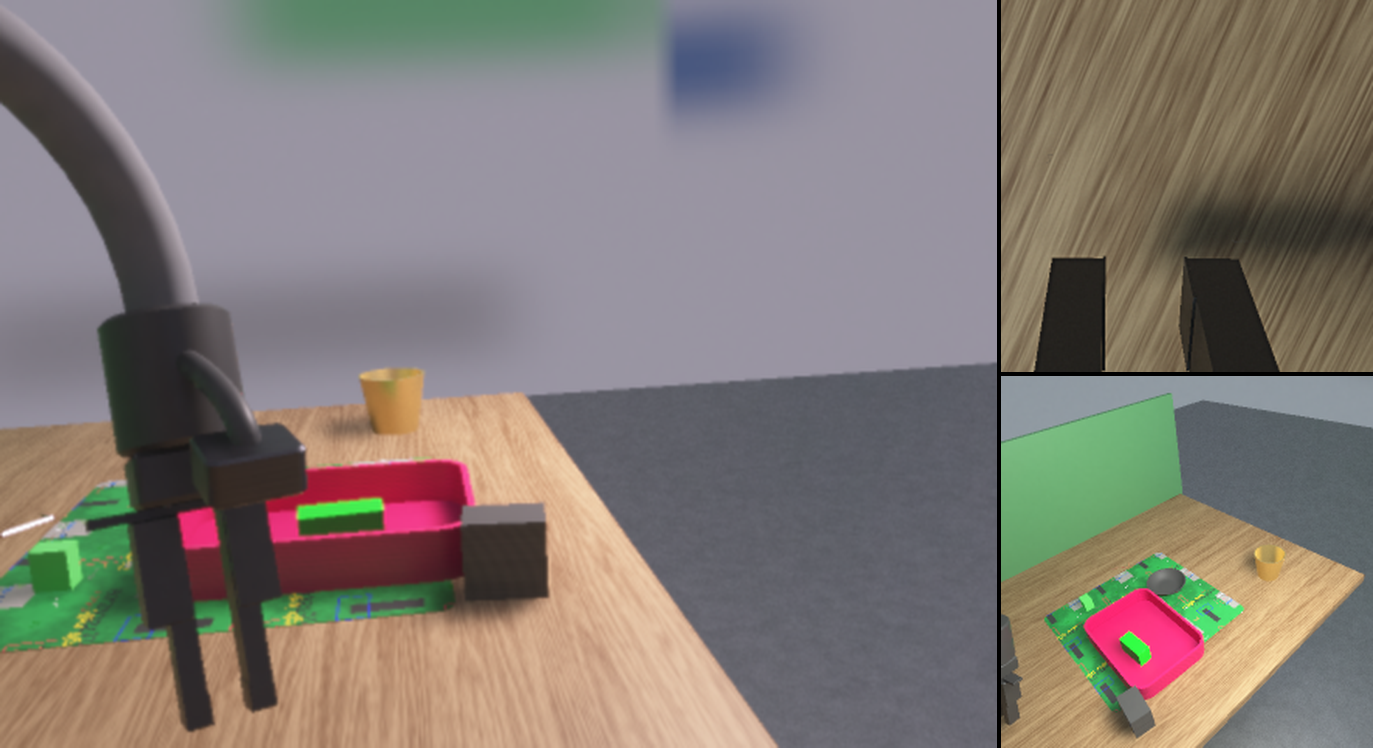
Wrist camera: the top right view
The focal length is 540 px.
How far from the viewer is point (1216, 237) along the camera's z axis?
17.8 centimetres

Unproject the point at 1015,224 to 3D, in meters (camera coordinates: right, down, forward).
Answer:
(-0.054, 0.013, 0.167)

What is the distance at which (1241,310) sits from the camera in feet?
0.412

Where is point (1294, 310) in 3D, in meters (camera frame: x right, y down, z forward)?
(0.034, 0.040, 0.186)

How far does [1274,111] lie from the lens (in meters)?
0.173

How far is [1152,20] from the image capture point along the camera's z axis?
0.163m

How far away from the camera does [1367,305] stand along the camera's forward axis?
0.189 metres

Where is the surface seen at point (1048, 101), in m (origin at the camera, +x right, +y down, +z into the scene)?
(-0.042, -0.026, 0.162)

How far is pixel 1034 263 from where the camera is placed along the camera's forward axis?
0.559ft

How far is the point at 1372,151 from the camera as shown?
0.180 meters

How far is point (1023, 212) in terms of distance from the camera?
16.7 cm

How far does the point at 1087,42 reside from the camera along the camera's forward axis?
16.1 cm
